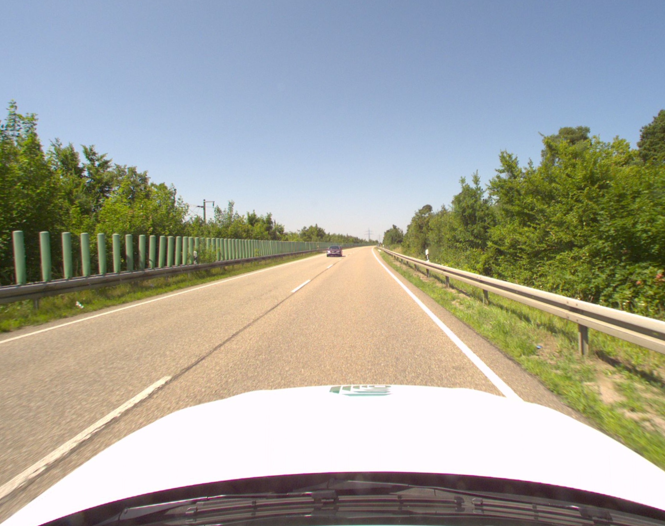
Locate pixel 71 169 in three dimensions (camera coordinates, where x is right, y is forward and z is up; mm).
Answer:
(-15175, 22871, 5441)

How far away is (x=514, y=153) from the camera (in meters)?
14.9

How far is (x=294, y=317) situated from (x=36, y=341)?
4384mm

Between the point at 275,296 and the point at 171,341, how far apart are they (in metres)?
5.23

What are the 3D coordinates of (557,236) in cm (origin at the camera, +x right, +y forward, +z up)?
(704, 1138, 81)

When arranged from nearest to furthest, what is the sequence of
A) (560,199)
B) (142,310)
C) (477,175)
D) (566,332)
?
1. (566,332)
2. (142,310)
3. (560,199)
4. (477,175)

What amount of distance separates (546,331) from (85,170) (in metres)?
25.0

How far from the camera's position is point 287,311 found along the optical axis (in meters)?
8.85

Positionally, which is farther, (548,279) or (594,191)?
(548,279)

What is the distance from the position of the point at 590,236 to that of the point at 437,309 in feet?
16.3

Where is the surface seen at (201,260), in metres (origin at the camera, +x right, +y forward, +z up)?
(-6.20, 18.57, 0.17)

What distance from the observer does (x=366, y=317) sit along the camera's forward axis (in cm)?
781

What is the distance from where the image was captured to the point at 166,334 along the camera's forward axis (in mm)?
6864

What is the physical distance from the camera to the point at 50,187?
14384 millimetres

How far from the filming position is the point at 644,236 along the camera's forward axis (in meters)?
8.80

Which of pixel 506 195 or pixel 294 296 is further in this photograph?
pixel 506 195

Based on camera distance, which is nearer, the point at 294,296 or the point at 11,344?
the point at 11,344

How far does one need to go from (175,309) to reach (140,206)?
13586 mm

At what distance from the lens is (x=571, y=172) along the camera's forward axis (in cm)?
1109

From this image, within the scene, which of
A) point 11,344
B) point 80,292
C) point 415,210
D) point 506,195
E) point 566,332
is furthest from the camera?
point 415,210

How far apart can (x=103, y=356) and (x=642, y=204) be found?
10.7 metres

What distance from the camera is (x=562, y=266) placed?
1108 centimetres

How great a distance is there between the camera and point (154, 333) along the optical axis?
706cm
